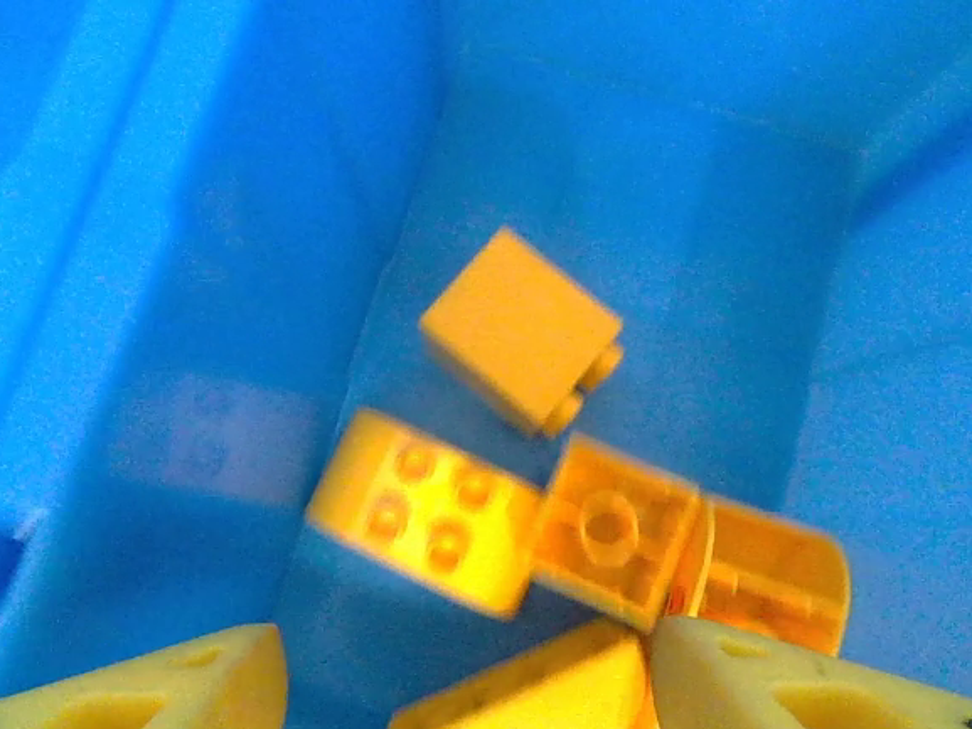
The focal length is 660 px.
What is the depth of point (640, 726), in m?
0.143
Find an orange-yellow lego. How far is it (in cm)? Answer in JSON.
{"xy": [526, 337], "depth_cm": 15.7}
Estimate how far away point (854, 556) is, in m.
0.145
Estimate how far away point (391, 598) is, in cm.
17.8
